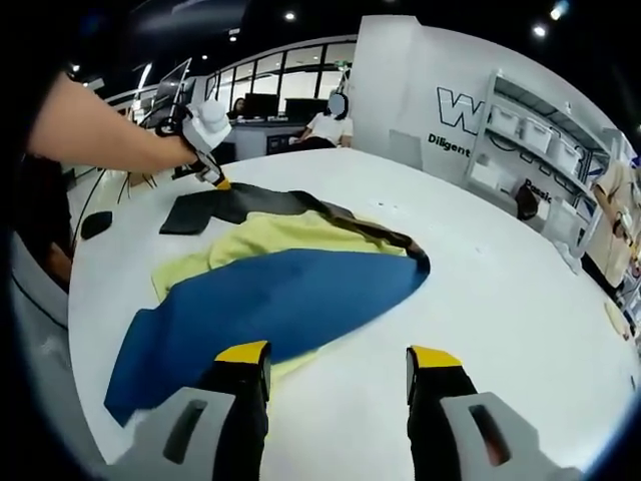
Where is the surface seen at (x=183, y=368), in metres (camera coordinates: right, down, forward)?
(-0.111, 0.087, 0.110)

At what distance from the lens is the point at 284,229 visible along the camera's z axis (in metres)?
0.28

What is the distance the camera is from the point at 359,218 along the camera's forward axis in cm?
36.6

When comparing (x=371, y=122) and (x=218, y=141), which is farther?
(x=371, y=122)

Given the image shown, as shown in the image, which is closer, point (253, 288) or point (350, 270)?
point (253, 288)

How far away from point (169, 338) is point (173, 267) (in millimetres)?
115

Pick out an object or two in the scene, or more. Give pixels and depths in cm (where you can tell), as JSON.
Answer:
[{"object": "blue panel", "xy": [271, 301], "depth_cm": 17.2}, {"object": "white table", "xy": [521, 301]}]

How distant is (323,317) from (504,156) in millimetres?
2601

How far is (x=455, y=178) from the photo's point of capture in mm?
2071

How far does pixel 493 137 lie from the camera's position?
1578mm

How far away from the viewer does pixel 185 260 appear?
219mm

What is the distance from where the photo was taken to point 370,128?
222.2cm

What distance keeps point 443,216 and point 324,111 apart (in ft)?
6.95

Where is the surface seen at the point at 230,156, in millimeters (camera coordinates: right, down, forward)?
(-1189, -1094, 2068)

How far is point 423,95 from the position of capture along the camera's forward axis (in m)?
1.79

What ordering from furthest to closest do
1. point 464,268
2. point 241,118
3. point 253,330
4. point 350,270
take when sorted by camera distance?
point 241,118
point 464,268
point 350,270
point 253,330

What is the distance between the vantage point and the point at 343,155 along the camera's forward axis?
2.737ft

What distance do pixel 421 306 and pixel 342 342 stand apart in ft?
0.34
